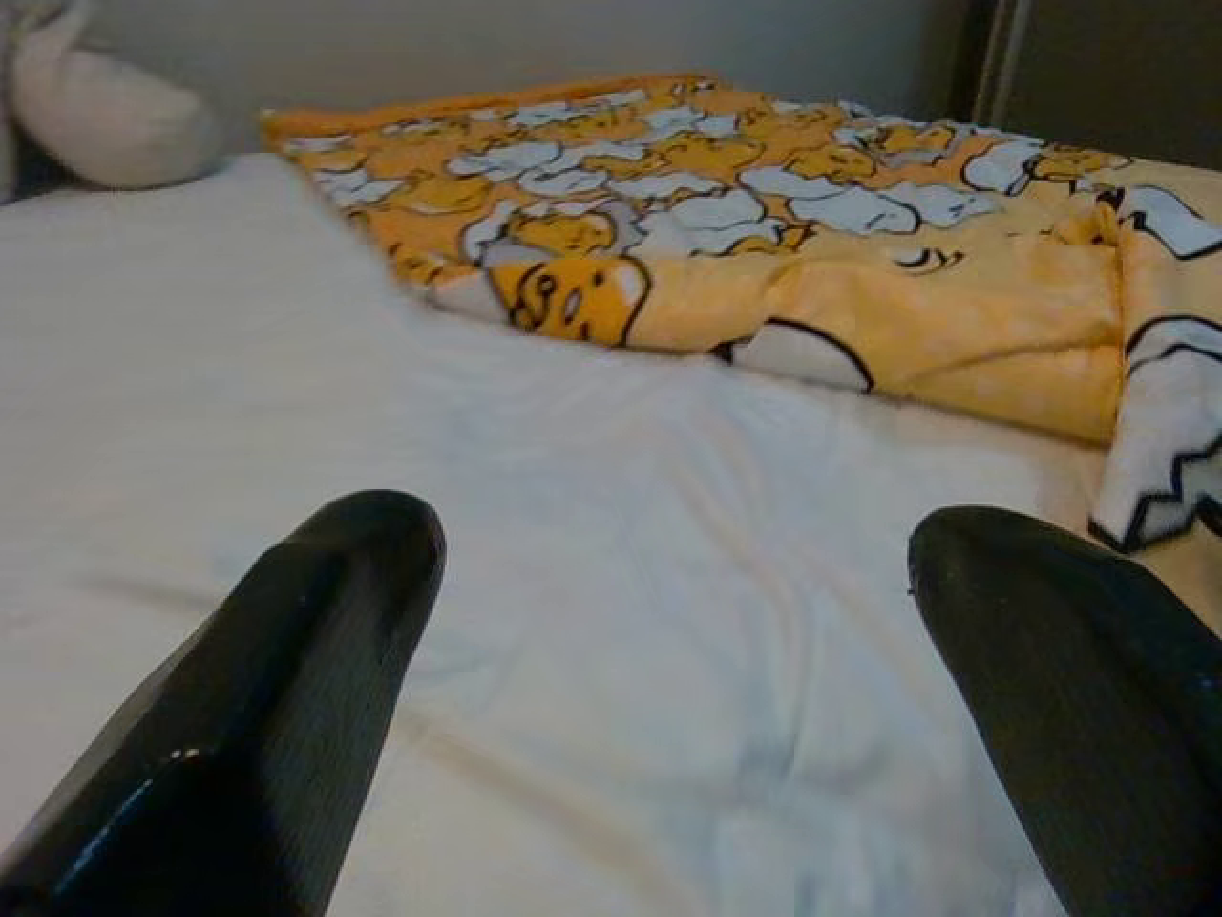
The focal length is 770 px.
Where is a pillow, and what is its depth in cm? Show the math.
Location: (121, 125)
Edges: (59, 161), (139, 69)
Size in pixels = sqrt((139 - 59)**2 + (161 - 69)**2) = 122 px
Real size ~ 14.0 cm
Distance = focal length * real size / size in pixels = 770 * 14.0 / 122 = 88.4 cm
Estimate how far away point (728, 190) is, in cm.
77.5
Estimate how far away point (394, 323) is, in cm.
56.5
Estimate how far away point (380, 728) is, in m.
0.087
